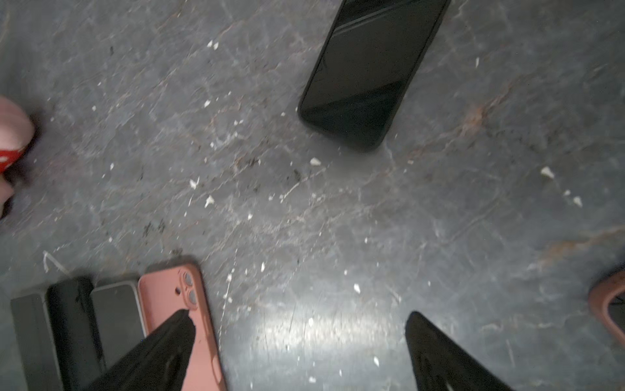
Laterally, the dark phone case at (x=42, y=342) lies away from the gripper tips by 13.0 inches to the left.
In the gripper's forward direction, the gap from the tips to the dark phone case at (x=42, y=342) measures 4.1 inches.
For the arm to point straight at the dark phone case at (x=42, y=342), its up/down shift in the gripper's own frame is 7.6 inches down.
